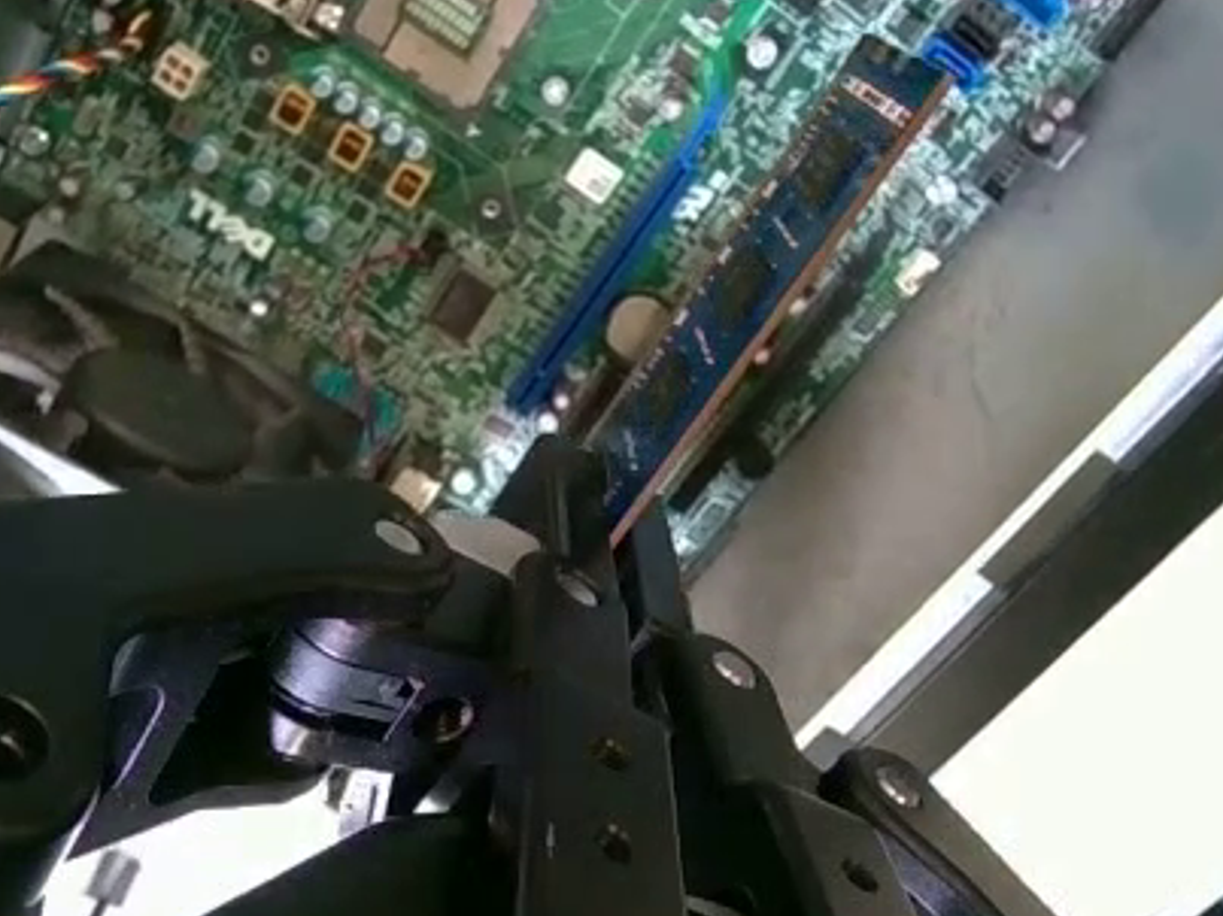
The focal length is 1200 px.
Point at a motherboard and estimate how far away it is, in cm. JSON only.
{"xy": [590, 141], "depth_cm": 33.7}
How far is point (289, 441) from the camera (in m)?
0.298
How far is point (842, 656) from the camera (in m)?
0.302
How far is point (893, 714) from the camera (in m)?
0.246
